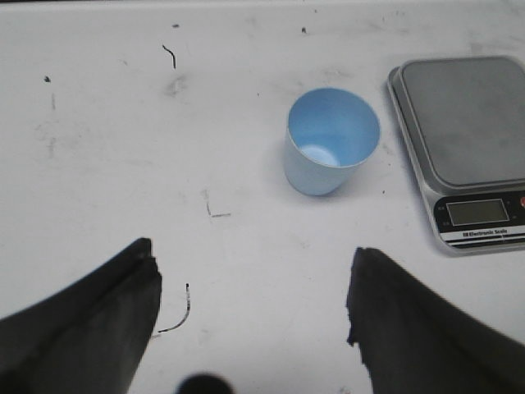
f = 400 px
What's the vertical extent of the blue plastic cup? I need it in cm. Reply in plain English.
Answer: As it sits, the blue plastic cup is 7.8 centimeters tall.
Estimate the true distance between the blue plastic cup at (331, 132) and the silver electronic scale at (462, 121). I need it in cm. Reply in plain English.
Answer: The silver electronic scale at (462, 121) lies at a distance from the blue plastic cup at (331, 132) of about 12.4 centimeters.
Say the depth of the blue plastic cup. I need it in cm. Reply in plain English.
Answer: The distance from the camera to the blue plastic cup is 37.8 centimeters.
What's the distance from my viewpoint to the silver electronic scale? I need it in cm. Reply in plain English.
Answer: The distance from the camera to the silver electronic scale comes out to 38.2 centimeters.
